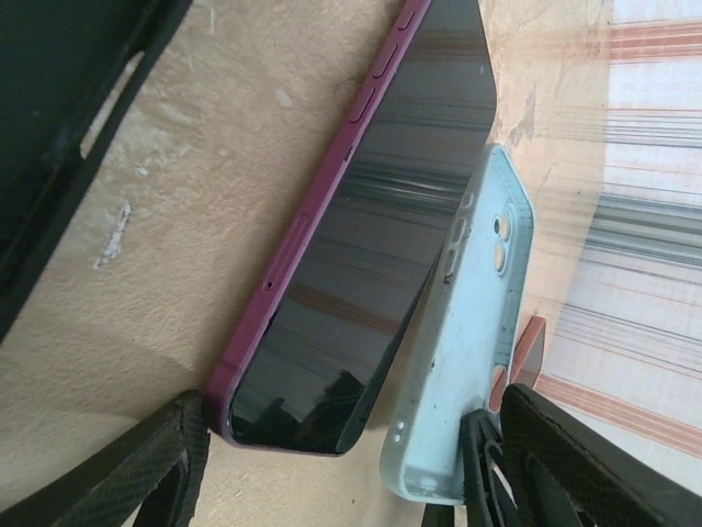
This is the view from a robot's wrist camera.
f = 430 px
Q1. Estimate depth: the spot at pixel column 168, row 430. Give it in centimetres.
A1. 7.8 cm

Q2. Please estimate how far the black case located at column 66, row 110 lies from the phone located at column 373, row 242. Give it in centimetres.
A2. 8.2 cm

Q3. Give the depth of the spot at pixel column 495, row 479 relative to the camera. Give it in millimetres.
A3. 176 mm

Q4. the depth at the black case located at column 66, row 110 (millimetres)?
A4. 60 mm

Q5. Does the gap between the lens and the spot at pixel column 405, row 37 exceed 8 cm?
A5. yes

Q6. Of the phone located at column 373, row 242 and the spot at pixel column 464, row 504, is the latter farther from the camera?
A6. yes

